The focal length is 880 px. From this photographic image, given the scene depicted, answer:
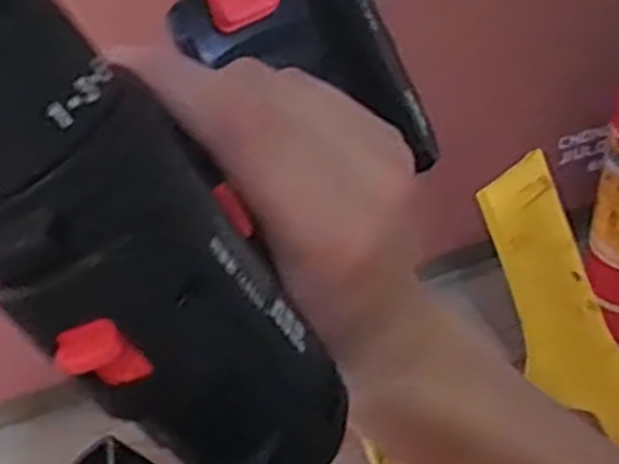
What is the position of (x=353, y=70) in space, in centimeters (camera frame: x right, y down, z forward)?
(1.7, -6.1, 33.5)

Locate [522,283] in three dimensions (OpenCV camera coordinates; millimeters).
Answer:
(244, 59, 992)

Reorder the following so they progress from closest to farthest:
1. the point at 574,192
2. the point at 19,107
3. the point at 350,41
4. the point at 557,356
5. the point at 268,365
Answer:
the point at 19,107 < the point at 268,365 < the point at 350,41 < the point at 557,356 < the point at 574,192

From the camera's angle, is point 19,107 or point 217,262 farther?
point 217,262

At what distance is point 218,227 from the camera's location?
199mm

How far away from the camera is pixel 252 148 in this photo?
224 millimetres

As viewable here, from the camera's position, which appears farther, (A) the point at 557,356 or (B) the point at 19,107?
(A) the point at 557,356

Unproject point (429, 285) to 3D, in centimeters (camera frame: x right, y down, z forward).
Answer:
(19.2, 8.6, 139.9)

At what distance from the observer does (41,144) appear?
0.554 ft

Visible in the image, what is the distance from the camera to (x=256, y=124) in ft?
0.742

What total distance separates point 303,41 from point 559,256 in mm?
691

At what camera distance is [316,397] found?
8.76 inches

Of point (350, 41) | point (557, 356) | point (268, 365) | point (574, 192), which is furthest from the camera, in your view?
point (574, 192)

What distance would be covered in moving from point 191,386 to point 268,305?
26 millimetres

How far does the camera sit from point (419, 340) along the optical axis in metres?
0.293

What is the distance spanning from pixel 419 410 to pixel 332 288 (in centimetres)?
6.3

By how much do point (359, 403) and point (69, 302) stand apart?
0.418 feet

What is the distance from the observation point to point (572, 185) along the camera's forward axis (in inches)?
48.95

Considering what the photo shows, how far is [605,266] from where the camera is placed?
3.735 ft

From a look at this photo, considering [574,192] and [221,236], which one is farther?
[574,192]

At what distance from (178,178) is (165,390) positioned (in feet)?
0.162

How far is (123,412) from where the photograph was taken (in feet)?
0.661

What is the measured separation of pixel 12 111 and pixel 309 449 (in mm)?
113
